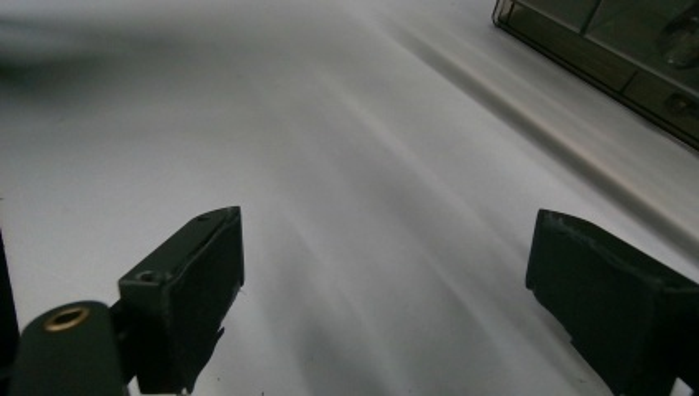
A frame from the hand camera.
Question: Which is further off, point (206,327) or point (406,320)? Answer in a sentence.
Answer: In terms of distance to the camera, between point (206,327) and point (406,320) the larger belongs to point (406,320).

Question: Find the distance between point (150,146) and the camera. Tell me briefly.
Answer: Looking through the camera, point (150,146) is about 166 millimetres away.

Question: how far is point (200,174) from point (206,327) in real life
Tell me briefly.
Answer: Between point (206,327) and point (200,174), the distance is 97 millimetres.

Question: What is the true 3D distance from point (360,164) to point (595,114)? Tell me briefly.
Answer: The estimated distance from point (595,114) to point (360,164) is 114 millimetres.

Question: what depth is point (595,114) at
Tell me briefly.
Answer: The distance from the camera to point (595,114) is 167 millimetres.

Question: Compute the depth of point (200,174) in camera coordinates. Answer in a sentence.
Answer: The distance between the camera and point (200,174) comes out to 156 millimetres.

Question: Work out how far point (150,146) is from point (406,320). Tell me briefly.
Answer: The 3D distance between point (150,146) and point (406,320) comes to 138 millimetres.

